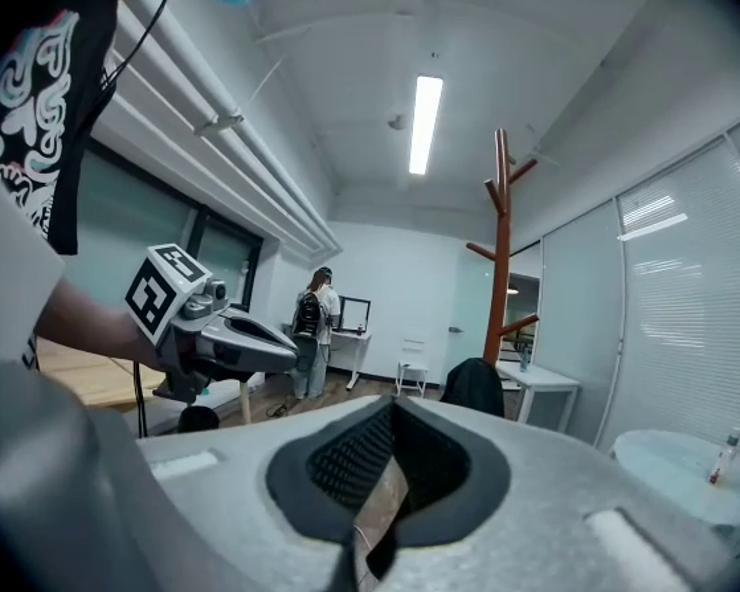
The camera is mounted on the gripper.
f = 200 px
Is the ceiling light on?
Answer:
Yes, the ceiling light is on.
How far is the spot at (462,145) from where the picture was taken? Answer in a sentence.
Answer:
Seen from the camera, the spot at (462,145) lies at a depth of 2.05 m.
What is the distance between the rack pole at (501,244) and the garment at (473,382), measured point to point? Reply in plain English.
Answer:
Straight-line distance, the rack pole at (501,244) to the garment at (473,382): 0.33 m.
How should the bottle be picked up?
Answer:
Grip it gently around the middle of its body and keep it upright while lifting.
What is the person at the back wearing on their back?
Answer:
A black backpack
